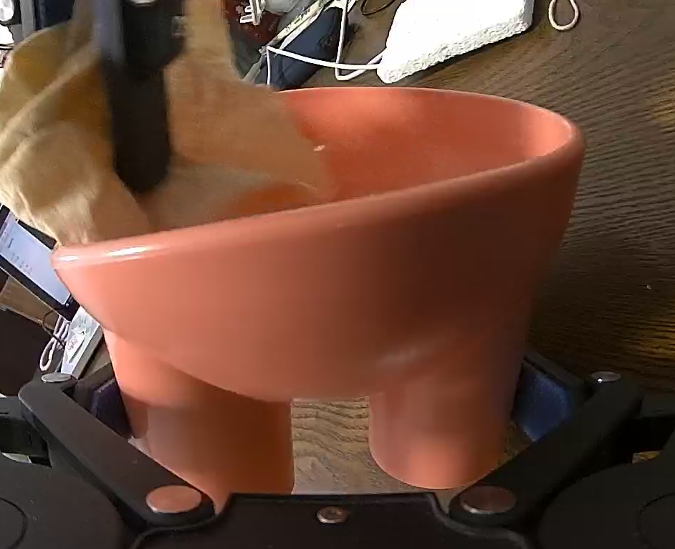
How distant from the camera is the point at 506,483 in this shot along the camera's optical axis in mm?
66

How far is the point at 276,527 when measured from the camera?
59 millimetres

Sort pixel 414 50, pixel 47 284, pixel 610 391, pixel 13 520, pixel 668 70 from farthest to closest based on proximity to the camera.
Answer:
pixel 47 284 > pixel 414 50 > pixel 668 70 > pixel 610 391 > pixel 13 520

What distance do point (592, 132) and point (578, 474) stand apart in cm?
15.5

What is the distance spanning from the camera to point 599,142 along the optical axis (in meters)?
0.180

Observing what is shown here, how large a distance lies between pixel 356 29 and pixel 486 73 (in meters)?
0.240

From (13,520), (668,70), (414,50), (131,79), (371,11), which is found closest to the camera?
(13,520)

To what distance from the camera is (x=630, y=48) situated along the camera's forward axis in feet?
0.600

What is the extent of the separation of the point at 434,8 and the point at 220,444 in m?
0.291

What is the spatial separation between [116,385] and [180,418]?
0.017m

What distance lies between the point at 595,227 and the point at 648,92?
0.192 ft

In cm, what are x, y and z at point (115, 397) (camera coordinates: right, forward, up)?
(-4.8, 10.8, -2.8)

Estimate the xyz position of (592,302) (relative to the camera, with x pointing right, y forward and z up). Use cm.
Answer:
(8.0, 15.6, -1.0)

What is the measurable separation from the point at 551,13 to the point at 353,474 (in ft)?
0.770

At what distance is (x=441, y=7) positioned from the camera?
29.5 centimetres

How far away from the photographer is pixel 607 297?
0.153m

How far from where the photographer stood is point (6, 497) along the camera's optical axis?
2.18 inches

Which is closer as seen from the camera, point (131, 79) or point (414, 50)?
point (131, 79)

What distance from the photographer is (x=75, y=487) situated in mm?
61

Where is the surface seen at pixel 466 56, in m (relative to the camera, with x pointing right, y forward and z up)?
(0.076, 0.288, 0.125)

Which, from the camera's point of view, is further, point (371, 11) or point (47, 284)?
point (47, 284)

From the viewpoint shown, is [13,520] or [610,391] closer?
[13,520]

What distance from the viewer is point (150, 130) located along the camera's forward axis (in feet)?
0.444
